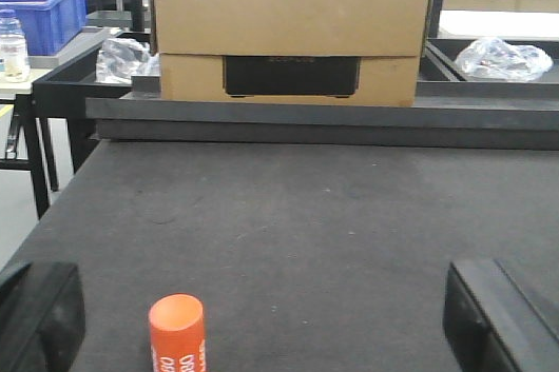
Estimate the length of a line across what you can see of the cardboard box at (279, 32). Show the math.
Physical span: about 45.5 cm
Edge pixels: (156, 30), (423, 36)
Apparent span = sqrt((423 - 156)^2 + (36 - 30)^2) = 267 px
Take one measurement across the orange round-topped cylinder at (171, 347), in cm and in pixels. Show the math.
Physical span: about 4.4 cm
Edge pixels: (151, 349), (203, 345)
Apparent span = sqrt((203 - 151)^2 + (349 - 345)^2) = 52 px
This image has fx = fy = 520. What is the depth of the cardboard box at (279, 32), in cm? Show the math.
Distance = focal length * physical span / apparent span = 520 * 45.5 / 267 = 88.6 cm
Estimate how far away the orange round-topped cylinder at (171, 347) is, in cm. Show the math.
Distance = focal length * physical span / apparent span = 520 * 4.4 / 52 = 44.0 cm
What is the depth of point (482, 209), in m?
0.762
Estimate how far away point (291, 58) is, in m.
0.910
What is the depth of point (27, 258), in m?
0.641
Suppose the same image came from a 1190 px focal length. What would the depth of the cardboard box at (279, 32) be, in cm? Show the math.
Distance = focal length * physical span / apparent span = 1190 * 45.5 / 267 = 202.8 cm
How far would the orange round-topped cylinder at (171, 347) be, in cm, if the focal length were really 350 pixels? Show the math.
Distance = focal length * physical span / apparent span = 350 * 4.4 / 52 = 29.6 cm
